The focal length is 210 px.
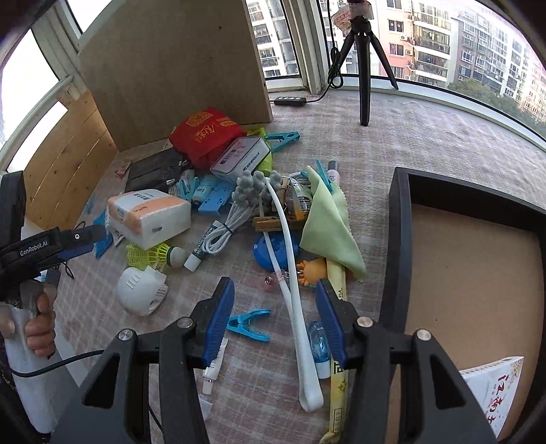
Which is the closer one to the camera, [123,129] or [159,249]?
[159,249]

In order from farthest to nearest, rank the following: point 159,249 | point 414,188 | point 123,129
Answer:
point 123,129 → point 159,249 → point 414,188

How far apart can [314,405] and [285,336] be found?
0.076m

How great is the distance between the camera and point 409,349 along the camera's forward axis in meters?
0.062

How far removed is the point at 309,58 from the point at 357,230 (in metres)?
0.337

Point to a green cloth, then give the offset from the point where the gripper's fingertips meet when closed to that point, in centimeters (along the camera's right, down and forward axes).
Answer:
[328,225], offset (4.6, -3.8, 5.0)

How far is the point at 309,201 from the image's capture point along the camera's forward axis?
20.7cm

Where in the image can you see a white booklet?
(495,386)

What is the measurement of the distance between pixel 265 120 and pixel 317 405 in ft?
1.382

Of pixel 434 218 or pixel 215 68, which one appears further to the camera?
pixel 215 68

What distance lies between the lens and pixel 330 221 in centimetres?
17.9

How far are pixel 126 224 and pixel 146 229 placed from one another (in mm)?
37

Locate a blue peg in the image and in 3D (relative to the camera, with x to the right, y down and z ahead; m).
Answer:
[245, 323], at (-0.029, 0.097, 0.195)

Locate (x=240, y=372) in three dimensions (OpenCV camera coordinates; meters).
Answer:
(-0.034, 0.147, 0.174)

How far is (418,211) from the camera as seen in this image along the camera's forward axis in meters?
0.205

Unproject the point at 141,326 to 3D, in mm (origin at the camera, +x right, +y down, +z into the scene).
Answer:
(-183, 137, 224)

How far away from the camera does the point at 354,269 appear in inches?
7.29

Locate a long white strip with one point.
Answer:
(293,294)

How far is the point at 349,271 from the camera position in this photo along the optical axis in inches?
7.79

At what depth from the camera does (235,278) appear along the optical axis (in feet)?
0.747

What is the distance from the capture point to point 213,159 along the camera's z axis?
29.4cm

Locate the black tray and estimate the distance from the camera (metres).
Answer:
[396,239], 0.163 metres
